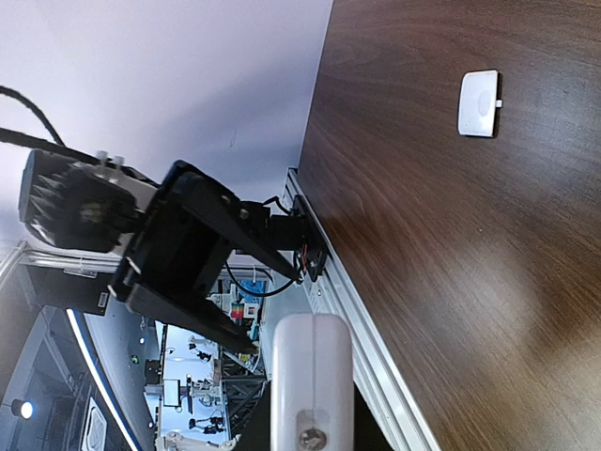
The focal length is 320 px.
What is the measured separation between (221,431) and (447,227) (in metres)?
3.711

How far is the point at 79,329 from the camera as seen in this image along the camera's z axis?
3.355 meters

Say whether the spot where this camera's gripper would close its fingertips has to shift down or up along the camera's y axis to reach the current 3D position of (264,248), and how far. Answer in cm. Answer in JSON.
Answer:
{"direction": "up", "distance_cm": 4.1}

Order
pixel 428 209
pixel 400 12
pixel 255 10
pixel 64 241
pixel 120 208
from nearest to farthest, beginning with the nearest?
pixel 64 241
pixel 120 208
pixel 428 209
pixel 400 12
pixel 255 10

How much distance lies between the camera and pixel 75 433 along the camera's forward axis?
3042 mm

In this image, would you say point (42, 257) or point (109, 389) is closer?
point (42, 257)

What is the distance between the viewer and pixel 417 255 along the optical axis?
274 millimetres

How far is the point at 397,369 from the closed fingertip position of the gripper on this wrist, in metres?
0.230

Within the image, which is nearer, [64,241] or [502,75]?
[64,241]

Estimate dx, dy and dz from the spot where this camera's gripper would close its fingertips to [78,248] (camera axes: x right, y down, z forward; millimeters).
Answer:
(-108, -43, 31)

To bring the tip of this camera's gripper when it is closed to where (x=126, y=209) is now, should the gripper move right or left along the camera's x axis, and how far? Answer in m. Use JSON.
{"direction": "left", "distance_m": 0.094}

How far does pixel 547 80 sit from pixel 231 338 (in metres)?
0.240

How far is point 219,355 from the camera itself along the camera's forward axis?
347.3 cm

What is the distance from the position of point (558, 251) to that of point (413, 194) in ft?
0.511

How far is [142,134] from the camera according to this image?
0.606 m

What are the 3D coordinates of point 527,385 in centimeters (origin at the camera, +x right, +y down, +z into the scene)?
(13.7, 10.0, 14.5)

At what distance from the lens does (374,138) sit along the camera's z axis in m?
0.358

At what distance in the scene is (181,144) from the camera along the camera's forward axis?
0.637 metres

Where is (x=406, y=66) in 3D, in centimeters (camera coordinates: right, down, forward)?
(10.5, -16.3, 29.3)

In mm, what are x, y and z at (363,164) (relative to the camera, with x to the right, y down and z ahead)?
(72, -72, 383)

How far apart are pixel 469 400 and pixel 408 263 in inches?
5.39

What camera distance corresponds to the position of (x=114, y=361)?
3.886 m

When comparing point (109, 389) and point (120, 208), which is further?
point (109, 389)

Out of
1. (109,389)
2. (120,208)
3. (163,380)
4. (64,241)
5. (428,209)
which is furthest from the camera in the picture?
(109,389)

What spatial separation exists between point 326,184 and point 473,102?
0.321 meters

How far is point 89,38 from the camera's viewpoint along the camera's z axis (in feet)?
1.523

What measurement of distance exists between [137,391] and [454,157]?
5742 millimetres
